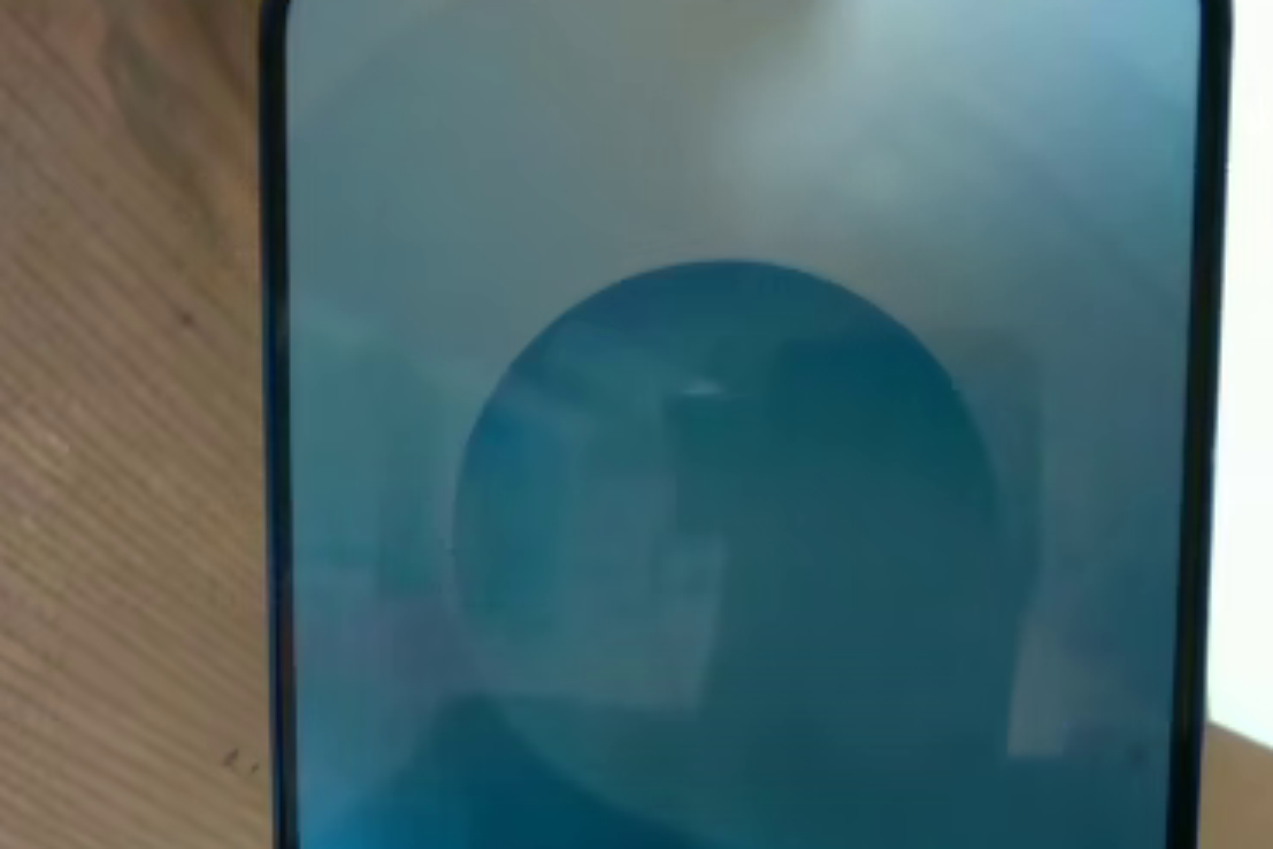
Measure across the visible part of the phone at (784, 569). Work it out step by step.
Physical span ~ 7.1 cm
Edges: (274, 569), (1205, 569)
Span in the image = 1205 - 274 = 931 px
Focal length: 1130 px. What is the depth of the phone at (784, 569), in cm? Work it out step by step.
Distance from the camera = focal length * physical span / span in the image = 1130 * 7.1 / 931 = 8.6 cm
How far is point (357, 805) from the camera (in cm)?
8.9
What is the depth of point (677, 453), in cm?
8.4
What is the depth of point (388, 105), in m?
0.08
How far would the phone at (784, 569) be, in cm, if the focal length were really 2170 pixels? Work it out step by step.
Distance from the camera = focal length * physical span / span in the image = 2170 * 7.1 / 931 = 16.5 cm
